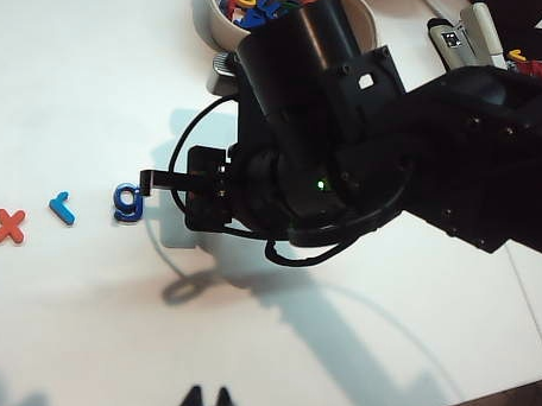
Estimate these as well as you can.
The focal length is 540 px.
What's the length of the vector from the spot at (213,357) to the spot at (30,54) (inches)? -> 11.6
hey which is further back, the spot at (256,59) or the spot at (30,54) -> spot at (30,54)
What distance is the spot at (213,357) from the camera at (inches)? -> 16.3
